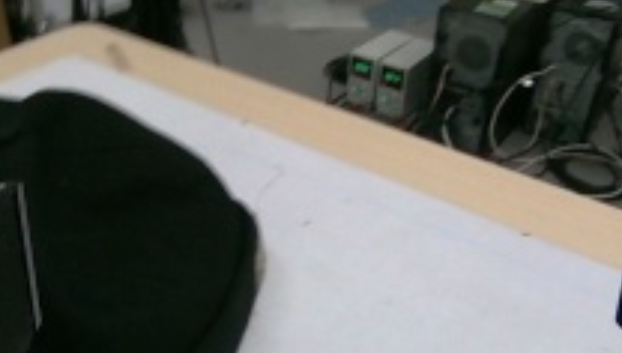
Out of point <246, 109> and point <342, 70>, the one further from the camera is point <342, 70>.
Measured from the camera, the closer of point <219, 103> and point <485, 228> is point <485, 228>.
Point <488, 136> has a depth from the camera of 63 inches.
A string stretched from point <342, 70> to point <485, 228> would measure 65 inches.
